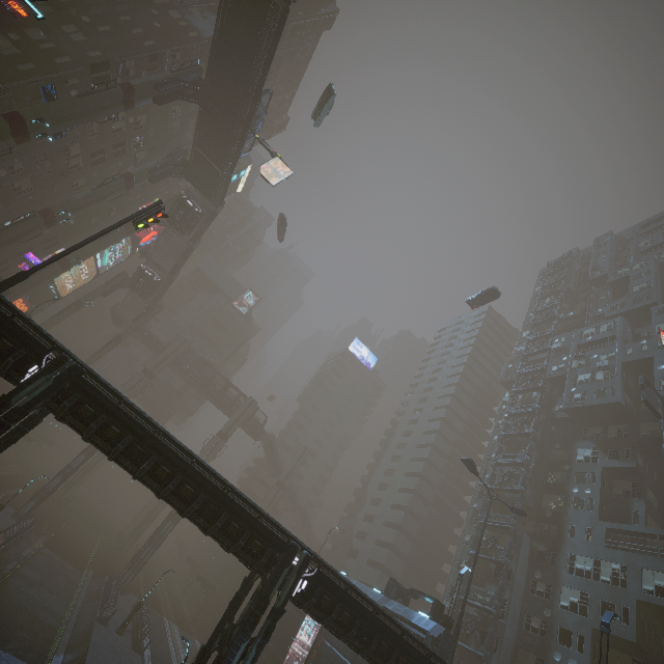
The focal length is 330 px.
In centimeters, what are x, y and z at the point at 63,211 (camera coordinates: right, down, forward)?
(-2623, -1182, 3247)

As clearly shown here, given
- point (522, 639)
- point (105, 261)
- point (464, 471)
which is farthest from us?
point (464, 471)

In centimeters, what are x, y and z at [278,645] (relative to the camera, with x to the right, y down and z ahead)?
(-511, 3000, 3173)

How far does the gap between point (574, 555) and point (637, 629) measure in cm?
658

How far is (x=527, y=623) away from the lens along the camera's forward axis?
30.8 m

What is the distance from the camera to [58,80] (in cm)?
2858

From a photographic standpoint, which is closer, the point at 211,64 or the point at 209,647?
the point at 209,647

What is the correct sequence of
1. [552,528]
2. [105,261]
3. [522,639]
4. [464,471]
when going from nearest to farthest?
[522,639], [552,528], [105,261], [464,471]

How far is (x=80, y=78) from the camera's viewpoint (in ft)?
98.1

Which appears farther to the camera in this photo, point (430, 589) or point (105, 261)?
point (105, 261)

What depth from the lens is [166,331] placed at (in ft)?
248

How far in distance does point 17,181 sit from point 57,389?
3489cm

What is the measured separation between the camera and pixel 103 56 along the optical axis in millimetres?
30266

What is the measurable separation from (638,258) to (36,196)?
85.6 meters

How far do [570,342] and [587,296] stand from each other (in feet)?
51.5

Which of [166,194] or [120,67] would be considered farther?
[166,194]

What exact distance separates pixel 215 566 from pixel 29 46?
6943 centimetres

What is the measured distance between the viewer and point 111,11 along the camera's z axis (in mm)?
32281

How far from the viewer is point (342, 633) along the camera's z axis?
15.9m

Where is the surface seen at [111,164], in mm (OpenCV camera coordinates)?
(-28679, -21796, 43188)

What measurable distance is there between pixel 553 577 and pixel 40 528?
58.4 m

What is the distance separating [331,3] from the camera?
53781 mm

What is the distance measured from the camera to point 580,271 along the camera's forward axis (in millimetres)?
64750
